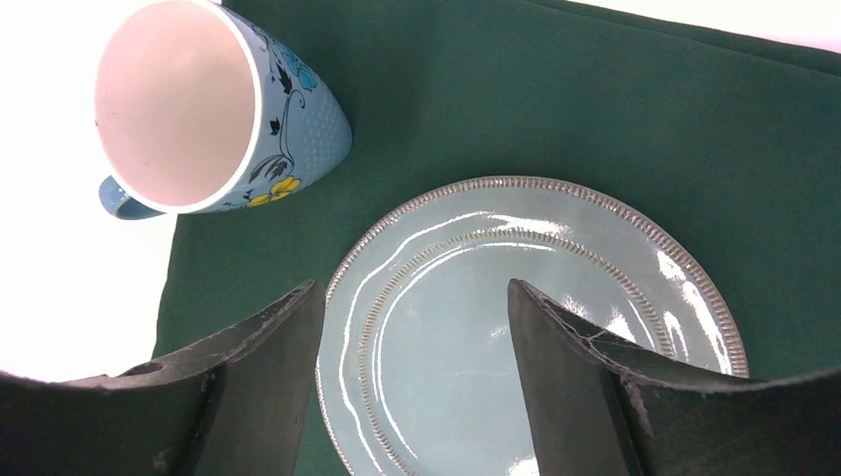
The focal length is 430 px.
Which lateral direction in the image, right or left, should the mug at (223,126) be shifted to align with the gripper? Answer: Right
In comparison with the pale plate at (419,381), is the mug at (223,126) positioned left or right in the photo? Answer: Left
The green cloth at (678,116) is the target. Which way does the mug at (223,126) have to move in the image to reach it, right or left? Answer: Right
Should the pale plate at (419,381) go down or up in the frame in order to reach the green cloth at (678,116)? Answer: Up
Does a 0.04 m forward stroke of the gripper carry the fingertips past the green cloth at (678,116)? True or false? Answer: False
